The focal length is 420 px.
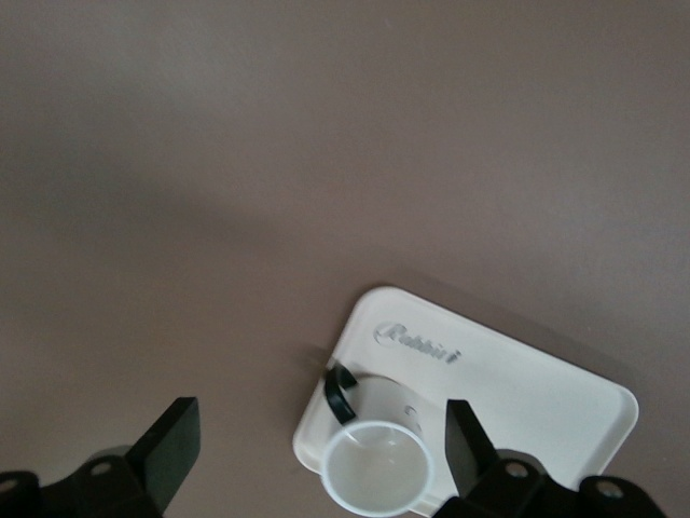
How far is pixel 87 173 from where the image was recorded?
1.279 ft

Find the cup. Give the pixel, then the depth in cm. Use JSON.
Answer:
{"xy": [377, 475], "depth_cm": 39.8}

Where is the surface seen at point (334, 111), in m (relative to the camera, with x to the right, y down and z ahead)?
(-0.012, -0.135, 0.370)

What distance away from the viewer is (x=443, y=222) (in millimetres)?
389

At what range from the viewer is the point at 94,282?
413 millimetres

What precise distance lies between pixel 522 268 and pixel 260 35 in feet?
1.038

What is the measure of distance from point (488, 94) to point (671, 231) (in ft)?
0.698

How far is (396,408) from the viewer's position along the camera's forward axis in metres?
0.374

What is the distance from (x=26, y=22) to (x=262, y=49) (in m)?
0.207

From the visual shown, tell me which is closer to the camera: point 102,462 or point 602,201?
point 102,462

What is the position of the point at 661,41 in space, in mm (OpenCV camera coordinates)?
(262, -186, 348)

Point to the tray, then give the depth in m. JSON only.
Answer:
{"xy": [539, 394], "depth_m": 0.420}

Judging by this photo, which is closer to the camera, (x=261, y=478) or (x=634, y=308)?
(x=634, y=308)

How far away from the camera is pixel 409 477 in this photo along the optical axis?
0.377 m

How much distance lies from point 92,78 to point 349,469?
0.427m

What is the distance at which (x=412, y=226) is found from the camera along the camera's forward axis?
391mm

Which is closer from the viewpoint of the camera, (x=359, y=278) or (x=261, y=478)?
(x=359, y=278)

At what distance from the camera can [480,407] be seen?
1.397ft

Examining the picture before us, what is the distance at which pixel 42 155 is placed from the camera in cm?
38.8
